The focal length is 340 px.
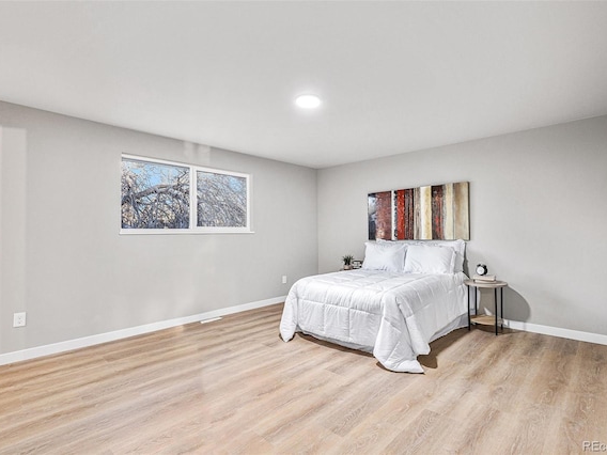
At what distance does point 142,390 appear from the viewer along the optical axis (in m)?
2.54

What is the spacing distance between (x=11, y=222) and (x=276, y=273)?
3381 millimetres

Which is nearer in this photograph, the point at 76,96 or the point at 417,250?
the point at 76,96

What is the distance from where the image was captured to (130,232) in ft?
12.8

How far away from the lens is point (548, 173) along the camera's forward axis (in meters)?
3.73

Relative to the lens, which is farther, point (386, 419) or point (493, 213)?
point (493, 213)

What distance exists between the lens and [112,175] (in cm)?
378

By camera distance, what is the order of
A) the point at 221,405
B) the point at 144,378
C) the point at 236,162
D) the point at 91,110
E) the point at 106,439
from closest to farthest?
the point at 106,439, the point at 221,405, the point at 144,378, the point at 91,110, the point at 236,162

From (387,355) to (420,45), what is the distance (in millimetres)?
2376

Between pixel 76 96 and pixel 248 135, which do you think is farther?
pixel 248 135

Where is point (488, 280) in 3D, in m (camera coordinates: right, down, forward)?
(2.15, 0.61, 3.84)

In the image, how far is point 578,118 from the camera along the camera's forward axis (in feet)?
11.5

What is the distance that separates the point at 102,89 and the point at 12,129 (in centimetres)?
107

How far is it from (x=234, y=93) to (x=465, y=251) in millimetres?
3411

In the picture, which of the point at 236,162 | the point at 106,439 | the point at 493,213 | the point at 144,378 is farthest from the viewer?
the point at 236,162

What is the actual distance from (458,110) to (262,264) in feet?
11.4

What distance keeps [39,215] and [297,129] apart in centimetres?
276

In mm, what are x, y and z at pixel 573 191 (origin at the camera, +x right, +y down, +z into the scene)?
(2923, -387, 3574)

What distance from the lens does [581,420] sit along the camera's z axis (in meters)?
2.02

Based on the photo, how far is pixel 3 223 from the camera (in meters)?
3.08

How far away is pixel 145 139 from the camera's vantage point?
4.06 m

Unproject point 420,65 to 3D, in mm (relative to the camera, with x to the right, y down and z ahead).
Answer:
(853, -1177, 2423)

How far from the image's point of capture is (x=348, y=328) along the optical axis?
128 inches
